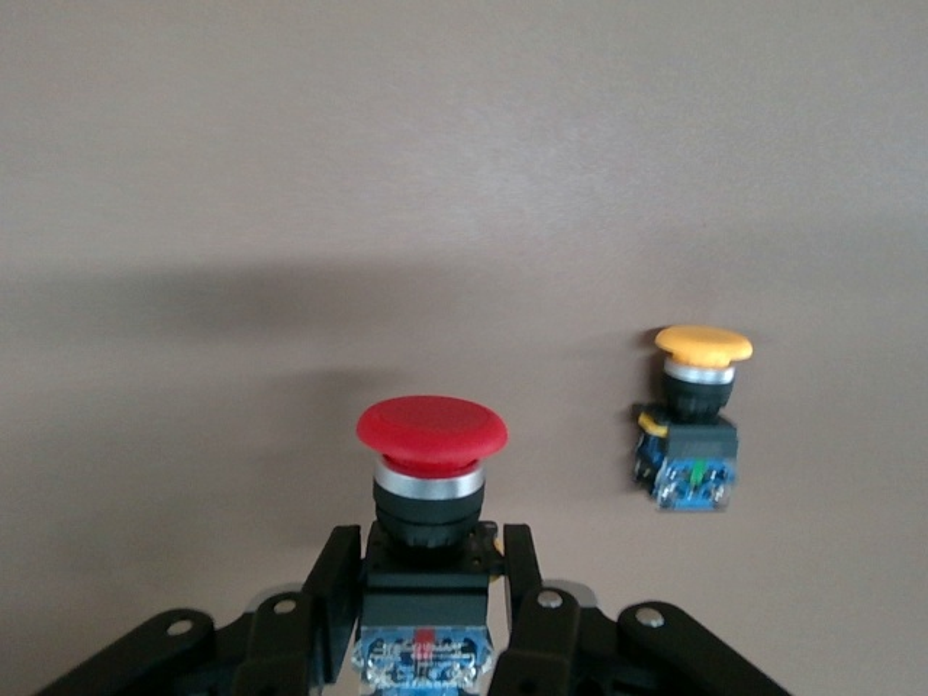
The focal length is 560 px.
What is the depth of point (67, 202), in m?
0.218
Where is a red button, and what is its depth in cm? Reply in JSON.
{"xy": [427, 435], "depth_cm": 14.1}
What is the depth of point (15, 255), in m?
0.220
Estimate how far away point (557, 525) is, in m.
0.270
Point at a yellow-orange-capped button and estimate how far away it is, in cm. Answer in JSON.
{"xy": [701, 347], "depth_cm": 23.1}
